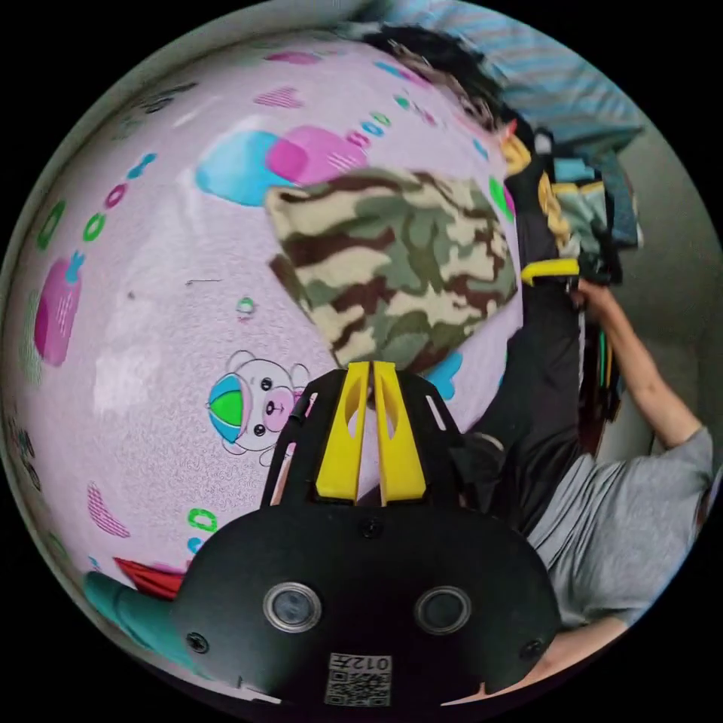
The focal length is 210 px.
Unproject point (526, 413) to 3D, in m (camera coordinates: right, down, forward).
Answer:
(0.344, 0.098, 0.367)

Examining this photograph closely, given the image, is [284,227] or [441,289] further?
[441,289]

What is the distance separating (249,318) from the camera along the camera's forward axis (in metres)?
0.205

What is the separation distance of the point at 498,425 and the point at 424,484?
38.7 cm

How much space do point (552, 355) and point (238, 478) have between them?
65.3 centimetres

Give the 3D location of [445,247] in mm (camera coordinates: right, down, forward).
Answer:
(122, -183, 279)

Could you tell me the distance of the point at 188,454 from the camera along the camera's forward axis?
183 millimetres

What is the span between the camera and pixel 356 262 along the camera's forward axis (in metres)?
0.224

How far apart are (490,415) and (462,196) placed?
44.6cm

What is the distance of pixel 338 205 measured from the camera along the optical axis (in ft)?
0.671

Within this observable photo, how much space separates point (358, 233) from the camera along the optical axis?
0.726 ft

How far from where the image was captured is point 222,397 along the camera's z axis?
199 millimetres

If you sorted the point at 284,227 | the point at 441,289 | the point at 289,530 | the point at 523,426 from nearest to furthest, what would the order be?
the point at 289,530 → the point at 284,227 → the point at 441,289 → the point at 523,426

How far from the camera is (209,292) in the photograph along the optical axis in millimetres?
183

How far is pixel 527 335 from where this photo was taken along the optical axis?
1.251ft

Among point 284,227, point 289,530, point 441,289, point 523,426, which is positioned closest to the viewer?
point 289,530

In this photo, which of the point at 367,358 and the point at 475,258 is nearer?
the point at 367,358

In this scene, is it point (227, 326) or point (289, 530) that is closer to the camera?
point (289, 530)

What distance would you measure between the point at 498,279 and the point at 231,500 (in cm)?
57.7

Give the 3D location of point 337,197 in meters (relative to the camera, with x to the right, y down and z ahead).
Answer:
(-0.034, -0.202, 0.203)

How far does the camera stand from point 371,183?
0.212 m

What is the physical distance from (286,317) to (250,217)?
0.133 metres

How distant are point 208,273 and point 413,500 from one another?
0.265 meters
